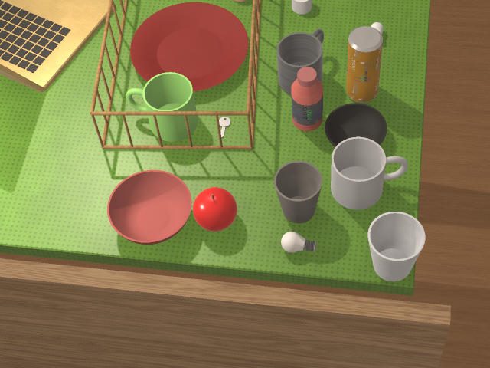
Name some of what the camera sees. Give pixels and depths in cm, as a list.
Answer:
- mug (167, 98): 154.7 cm

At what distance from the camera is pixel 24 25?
1.666 metres

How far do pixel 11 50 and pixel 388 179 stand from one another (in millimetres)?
700

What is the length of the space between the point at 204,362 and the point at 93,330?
0.130m

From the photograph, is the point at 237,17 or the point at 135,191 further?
the point at 237,17

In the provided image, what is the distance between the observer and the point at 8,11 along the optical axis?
1.689m

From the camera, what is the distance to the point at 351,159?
1449 millimetres

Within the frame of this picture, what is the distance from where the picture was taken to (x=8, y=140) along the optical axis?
1544 mm

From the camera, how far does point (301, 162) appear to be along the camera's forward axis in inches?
54.54

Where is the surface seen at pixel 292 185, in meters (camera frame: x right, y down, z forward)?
(0.072, 0.002, 1.422)

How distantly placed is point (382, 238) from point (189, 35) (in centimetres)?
53.3

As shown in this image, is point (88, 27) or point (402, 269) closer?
point (402, 269)

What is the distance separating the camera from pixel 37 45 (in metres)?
1.638

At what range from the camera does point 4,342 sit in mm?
1089

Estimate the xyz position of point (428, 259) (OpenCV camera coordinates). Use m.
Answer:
(0.479, 0.197, 2.428)

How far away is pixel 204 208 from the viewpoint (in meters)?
1.380

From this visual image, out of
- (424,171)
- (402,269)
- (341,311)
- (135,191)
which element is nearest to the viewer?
(341,311)

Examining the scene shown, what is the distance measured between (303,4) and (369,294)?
98.2 centimetres
